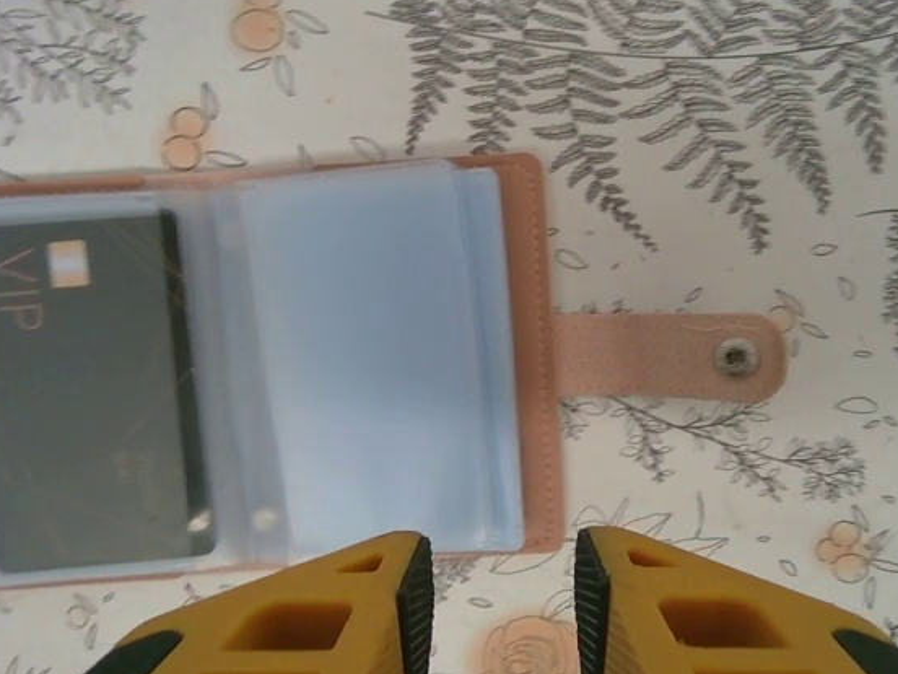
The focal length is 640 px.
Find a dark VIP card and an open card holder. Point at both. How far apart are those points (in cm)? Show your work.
Dark VIP card: at (85, 411), depth ≈ 15.9 cm
Open card holder: at (386, 362), depth ≈ 16.3 cm
Offset across the image ≈ 7.6 cm
Depth offset = 16.3 − 15.9 = 0.4 cm
Total distance = √(offset across the image² + depth offset²) = √(7.6² + 0.4²) = 7.6 cm
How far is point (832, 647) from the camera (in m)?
0.060
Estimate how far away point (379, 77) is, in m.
0.165
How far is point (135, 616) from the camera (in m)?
0.172
